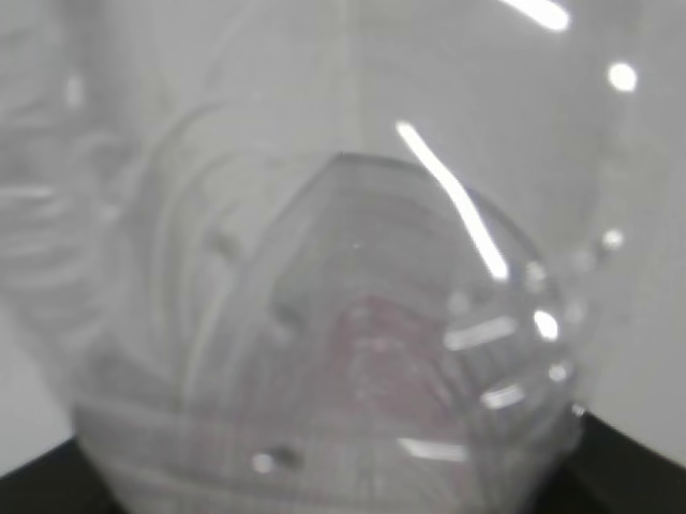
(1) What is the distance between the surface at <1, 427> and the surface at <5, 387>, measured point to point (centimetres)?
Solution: 2.4 cm
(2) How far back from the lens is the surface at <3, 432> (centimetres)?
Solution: 30.9 cm
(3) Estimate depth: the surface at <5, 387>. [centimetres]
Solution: 30.9 cm
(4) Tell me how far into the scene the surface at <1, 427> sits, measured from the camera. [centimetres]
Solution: 30.8 cm
